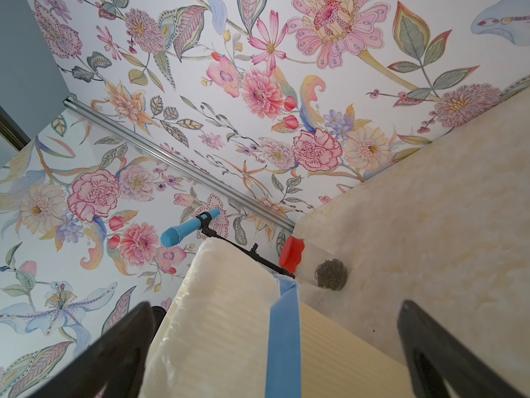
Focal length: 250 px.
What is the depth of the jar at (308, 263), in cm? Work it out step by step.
True size ≈ 14.8 cm
Edges: (282, 250), (345, 282)
Size in the image = √((345 - 282)² + (282 - 250)²) = 71 px
Distance from the camera = focal length × true size / size in the image = 250 × 14.8 / 71 = 52.1 cm
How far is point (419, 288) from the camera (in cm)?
36.3
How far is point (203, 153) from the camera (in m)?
0.87
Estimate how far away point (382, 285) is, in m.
0.43
